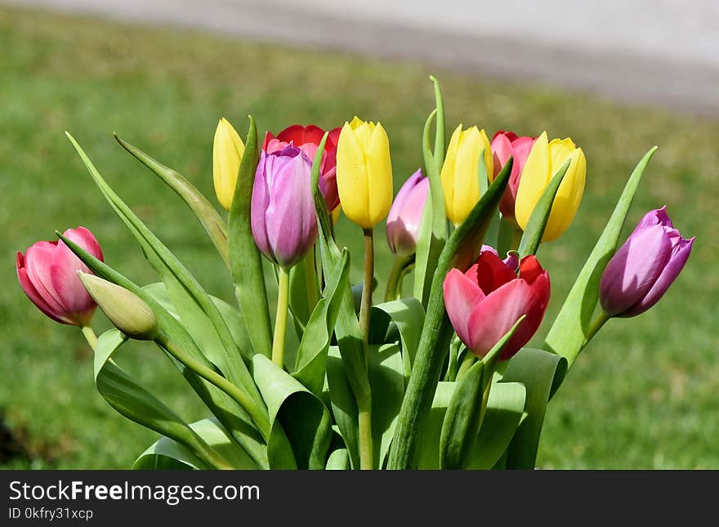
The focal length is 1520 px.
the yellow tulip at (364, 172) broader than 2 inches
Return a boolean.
False
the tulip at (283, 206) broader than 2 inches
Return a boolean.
False
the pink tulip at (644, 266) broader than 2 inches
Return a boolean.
False
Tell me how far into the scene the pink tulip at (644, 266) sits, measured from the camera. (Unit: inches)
30.9 inches.
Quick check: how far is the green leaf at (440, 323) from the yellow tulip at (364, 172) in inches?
3.6 inches.
